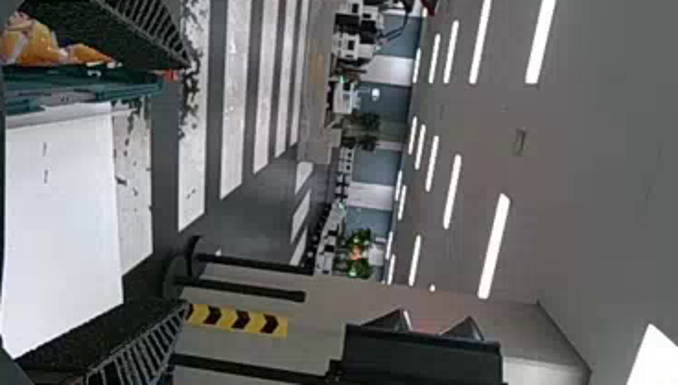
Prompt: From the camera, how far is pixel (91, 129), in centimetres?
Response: From where the picture was taken, pixel (91, 129) is about 59.3 cm away.

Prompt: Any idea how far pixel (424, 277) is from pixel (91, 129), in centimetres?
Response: Measured point to point, pixel (424, 277) and pixel (91, 129) are 758.6 cm apart.

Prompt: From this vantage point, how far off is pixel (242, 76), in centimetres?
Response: Measured from the camera, pixel (242, 76) is 344.5 cm away.

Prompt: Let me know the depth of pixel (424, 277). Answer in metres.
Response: Measured from the camera, pixel (424, 277) is 7.701 m away.

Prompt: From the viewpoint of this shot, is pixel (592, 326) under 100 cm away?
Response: no

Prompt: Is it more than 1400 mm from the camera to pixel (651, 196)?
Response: yes

